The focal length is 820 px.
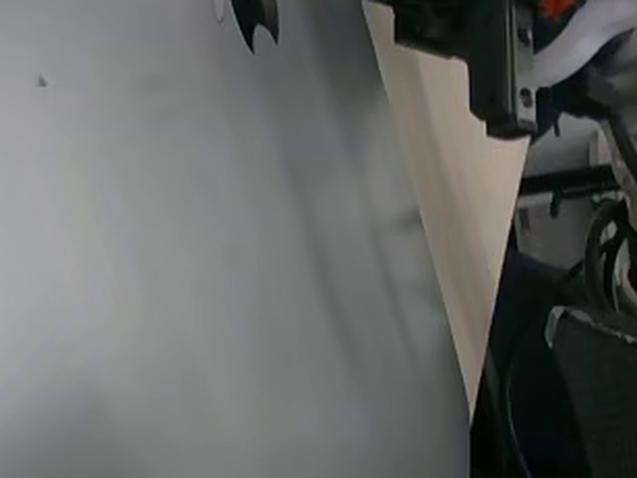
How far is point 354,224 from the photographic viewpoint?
214mm

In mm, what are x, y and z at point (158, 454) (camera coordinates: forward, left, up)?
(125, 25, -34)

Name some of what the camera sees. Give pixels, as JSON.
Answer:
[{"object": "dark logo", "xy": [255, 5]}]

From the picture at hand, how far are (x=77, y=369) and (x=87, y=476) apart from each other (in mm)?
15

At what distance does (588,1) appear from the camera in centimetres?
25.0

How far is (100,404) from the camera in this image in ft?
0.382

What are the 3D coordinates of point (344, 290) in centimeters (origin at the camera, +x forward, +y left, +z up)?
(20.0, -0.6, -1.3)

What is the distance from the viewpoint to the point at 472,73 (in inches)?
10.41

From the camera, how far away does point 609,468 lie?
95 mm

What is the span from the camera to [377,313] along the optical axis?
218mm

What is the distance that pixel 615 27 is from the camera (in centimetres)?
26.1

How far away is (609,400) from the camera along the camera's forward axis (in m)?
0.094
